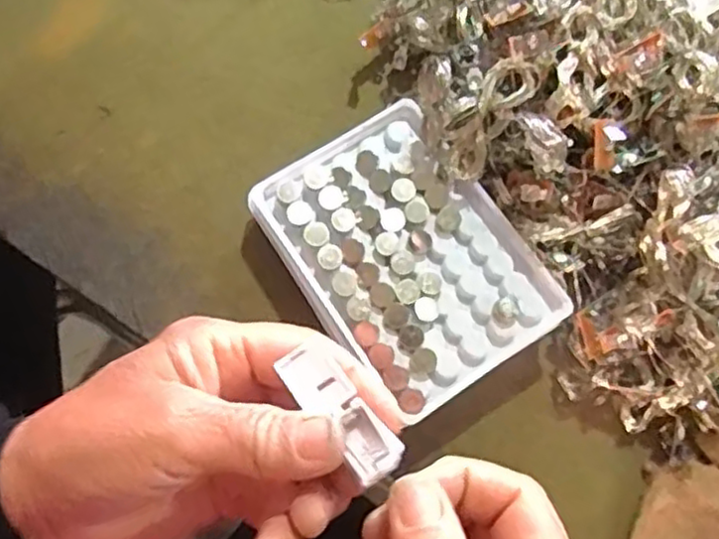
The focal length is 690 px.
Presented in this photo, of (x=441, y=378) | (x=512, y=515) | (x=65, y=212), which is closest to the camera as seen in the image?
(x=512, y=515)

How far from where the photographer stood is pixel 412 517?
0.231 metres

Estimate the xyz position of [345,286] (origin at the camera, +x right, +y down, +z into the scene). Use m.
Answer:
(-0.006, 0.008, 0.315)

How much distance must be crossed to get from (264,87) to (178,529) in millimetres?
224

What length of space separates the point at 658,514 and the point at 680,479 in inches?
0.75

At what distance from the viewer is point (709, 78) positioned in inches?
12.40

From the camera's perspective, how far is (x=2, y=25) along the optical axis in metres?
0.366

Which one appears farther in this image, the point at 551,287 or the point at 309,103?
the point at 309,103

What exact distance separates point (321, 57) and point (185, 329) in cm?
18.6

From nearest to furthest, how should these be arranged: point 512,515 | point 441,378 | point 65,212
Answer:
point 512,515, point 441,378, point 65,212

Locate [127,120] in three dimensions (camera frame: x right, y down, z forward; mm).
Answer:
(-122, -78, 356)

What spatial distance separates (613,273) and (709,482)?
0.101 m

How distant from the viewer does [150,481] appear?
228mm

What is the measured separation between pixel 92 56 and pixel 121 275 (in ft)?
0.412

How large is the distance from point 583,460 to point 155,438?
0.673ft

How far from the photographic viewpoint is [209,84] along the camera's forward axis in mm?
367

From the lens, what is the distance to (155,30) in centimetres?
37.2

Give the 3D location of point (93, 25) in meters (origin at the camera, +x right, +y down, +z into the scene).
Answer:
(-0.146, -0.134, 0.371)

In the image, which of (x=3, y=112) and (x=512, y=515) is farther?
(x=3, y=112)

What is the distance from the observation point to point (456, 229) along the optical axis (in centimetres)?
32.5

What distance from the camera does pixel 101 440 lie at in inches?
8.93

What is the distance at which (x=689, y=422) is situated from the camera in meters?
0.333
